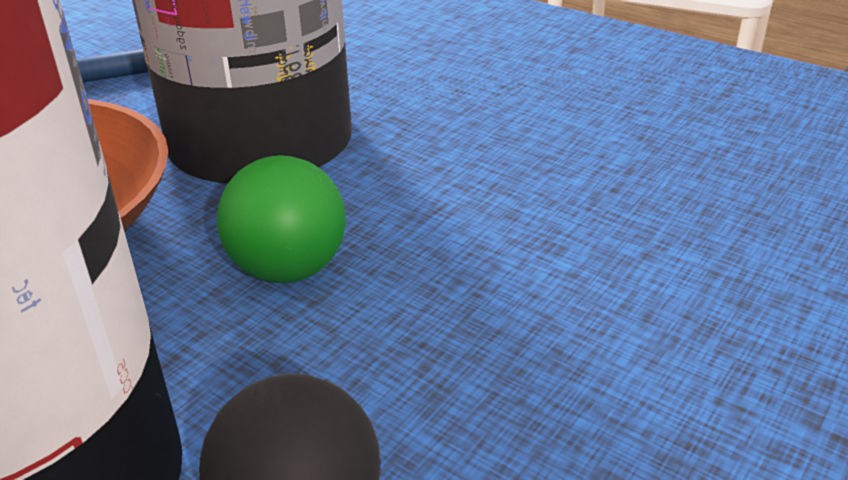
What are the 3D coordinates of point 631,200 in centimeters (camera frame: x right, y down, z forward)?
(7.5, -1.4, 31.1)

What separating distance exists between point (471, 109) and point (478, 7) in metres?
0.118

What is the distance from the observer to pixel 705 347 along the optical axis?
0.249 m

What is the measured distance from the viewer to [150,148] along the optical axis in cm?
30.5

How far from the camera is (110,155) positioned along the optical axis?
1.051 feet

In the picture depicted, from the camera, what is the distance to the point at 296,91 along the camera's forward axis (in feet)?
1.020

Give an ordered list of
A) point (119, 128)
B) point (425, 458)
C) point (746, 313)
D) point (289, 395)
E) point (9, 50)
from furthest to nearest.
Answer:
1. point (119, 128)
2. point (746, 313)
3. point (425, 458)
4. point (289, 395)
5. point (9, 50)

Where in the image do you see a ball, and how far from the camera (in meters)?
(281, 219), 0.251 meters

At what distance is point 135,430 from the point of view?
0.616 ft

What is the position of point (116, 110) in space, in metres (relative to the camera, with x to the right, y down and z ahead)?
(-0.114, -0.048, 0.320)

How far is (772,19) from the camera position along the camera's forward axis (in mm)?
2708

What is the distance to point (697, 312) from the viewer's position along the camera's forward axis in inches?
10.28

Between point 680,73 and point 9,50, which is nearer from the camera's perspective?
point 9,50

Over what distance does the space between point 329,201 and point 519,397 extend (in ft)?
0.266

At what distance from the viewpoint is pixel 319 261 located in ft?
0.860

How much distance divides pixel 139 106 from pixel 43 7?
0.803 ft

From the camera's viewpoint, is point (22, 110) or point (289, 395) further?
point (289, 395)
